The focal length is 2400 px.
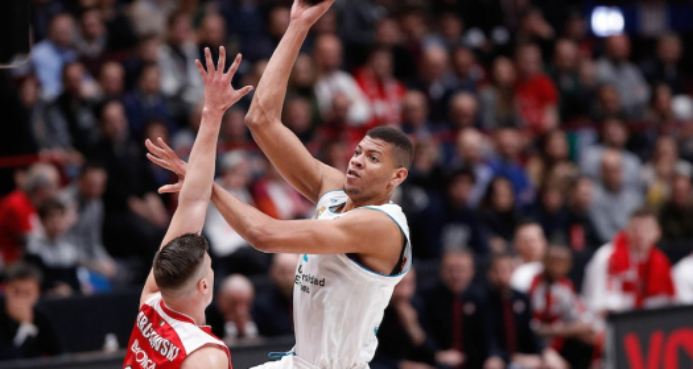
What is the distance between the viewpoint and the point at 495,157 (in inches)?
920

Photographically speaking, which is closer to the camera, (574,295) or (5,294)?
(5,294)

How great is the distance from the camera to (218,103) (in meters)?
9.36

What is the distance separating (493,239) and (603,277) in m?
1.94

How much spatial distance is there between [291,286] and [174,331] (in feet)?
27.7

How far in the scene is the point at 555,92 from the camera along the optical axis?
85.7 feet

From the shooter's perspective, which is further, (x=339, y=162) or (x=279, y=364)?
(x=339, y=162)

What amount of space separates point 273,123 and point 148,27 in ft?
42.6

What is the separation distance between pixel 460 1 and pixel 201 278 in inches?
787

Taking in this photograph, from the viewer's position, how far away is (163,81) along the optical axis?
22.4 m

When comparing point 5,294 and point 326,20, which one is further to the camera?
point 326,20

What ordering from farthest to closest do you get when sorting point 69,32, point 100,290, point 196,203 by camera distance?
point 69,32 > point 100,290 > point 196,203

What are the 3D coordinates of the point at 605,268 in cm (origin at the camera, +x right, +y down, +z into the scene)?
(211, 68, 1961)

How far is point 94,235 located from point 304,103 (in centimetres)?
335

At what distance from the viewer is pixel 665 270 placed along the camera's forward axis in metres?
19.9

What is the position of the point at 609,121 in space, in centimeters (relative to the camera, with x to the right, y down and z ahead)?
(271, -65, 2478)

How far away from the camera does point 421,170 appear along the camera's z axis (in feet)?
70.9

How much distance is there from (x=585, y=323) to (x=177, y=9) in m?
6.72

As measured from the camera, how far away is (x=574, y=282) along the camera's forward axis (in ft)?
69.9

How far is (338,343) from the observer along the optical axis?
10211 millimetres

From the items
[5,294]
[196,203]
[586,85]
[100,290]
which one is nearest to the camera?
[196,203]

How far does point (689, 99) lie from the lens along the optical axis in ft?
94.8

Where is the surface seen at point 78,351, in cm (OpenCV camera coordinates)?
(-193, 120, 1725)
